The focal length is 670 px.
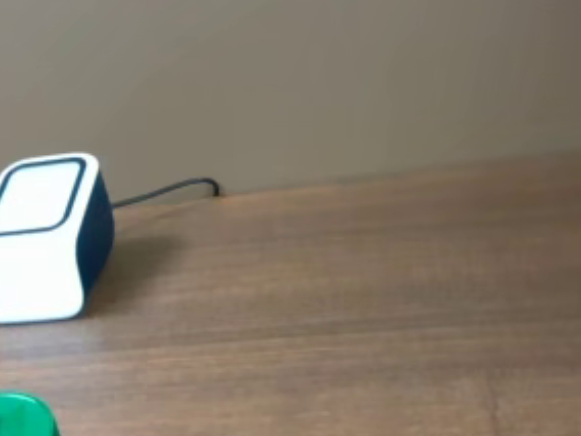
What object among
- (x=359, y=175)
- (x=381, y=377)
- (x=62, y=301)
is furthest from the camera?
(x=359, y=175)

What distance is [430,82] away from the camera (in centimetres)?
58.9

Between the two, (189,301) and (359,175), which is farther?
(359,175)

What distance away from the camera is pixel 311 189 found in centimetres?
62.6

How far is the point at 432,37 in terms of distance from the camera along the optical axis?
0.57 m

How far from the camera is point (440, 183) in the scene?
596 millimetres

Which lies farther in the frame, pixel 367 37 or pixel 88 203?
pixel 367 37

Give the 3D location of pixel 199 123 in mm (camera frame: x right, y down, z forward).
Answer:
(-85, -88, 615)

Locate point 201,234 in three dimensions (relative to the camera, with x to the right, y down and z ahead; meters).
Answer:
(-0.078, 0.014, 0.577)

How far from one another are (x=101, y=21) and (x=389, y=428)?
1.396 feet

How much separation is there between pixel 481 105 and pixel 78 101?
368 millimetres

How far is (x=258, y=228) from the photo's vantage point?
0.57m

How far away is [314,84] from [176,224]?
0.18 m

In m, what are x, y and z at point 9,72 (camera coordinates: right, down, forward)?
(-0.259, -0.134, 0.600)

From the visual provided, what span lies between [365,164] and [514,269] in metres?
0.21

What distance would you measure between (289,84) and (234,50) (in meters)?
0.06

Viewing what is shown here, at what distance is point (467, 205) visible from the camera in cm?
54.8

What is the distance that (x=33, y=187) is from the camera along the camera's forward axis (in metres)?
0.52

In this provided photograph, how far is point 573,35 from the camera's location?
22.29 inches

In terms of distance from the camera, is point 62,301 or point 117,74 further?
point 117,74

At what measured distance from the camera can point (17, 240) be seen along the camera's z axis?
0.48 meters

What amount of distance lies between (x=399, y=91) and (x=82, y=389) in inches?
14.37

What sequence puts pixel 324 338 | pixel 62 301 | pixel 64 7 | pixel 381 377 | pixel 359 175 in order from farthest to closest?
1. pixel 359 175
2. pixel 64 7
3. pixel 62 301
4. pixel 324 338
5. pixel 381 377
